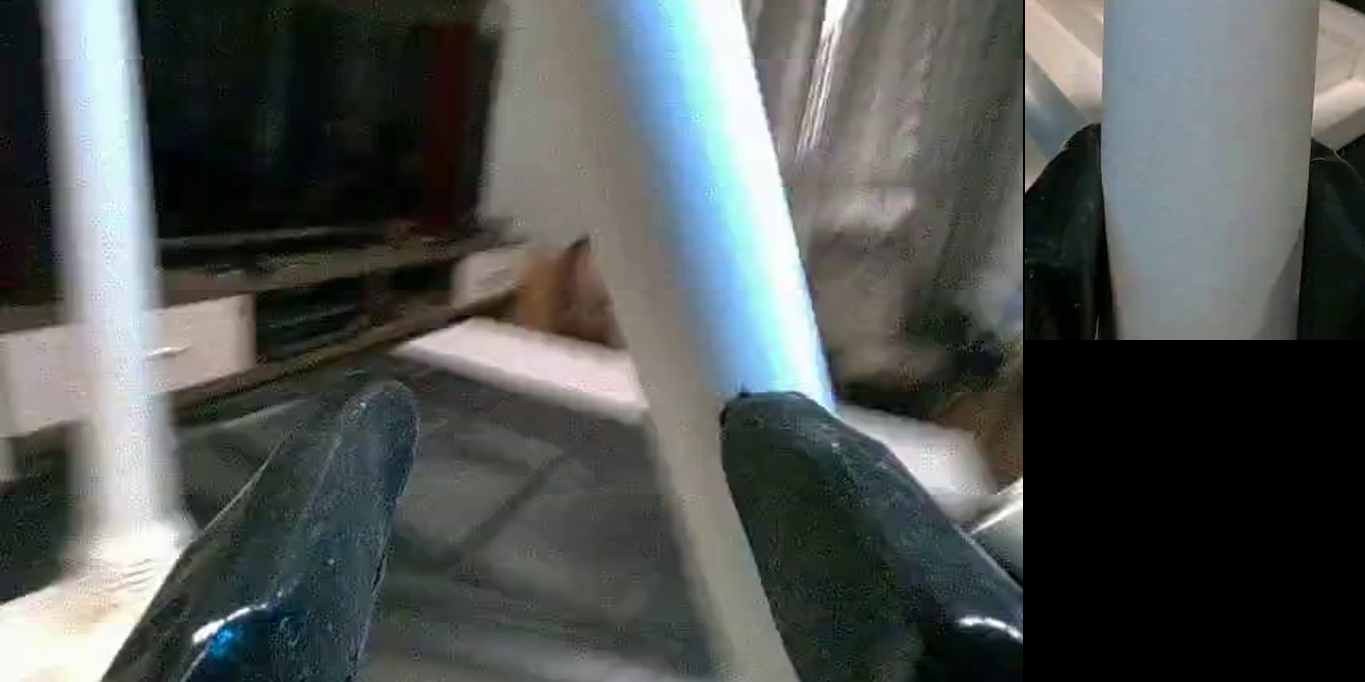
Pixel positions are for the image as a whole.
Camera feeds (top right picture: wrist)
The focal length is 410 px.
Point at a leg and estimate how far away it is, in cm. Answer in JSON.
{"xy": [1206, 108], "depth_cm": 7.0}
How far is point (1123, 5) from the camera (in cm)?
7.5
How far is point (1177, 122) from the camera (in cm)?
7.1
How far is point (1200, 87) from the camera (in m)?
0.070
